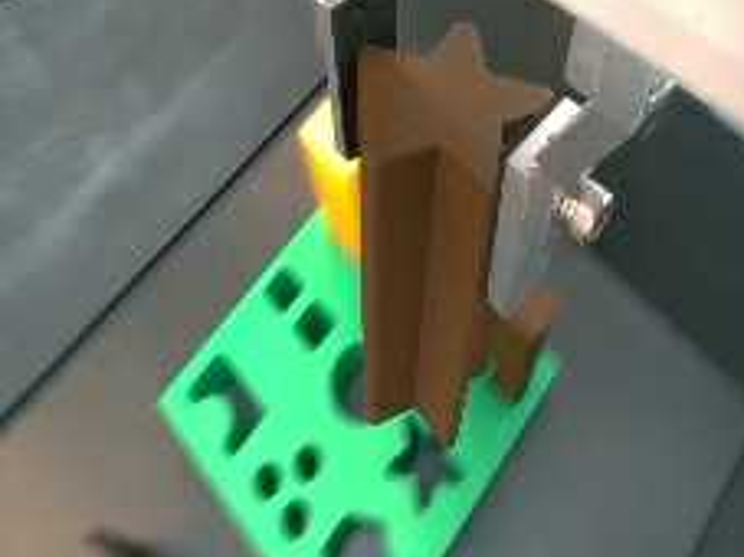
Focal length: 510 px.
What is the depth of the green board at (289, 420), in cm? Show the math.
Actual span: about 23.7 cm
Edge pixels: (193, 360), (460, 526)
Apparent span = sqrt((460 - 193)^2 + (526 - 360)^2) = 314 px
Distance from the camera = focal length * actual span / apparent span = 510 * 23.7 / 314 = 38.5 cm
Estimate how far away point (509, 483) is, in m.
0.424
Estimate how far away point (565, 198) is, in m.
0.110
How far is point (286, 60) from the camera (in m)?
0.553
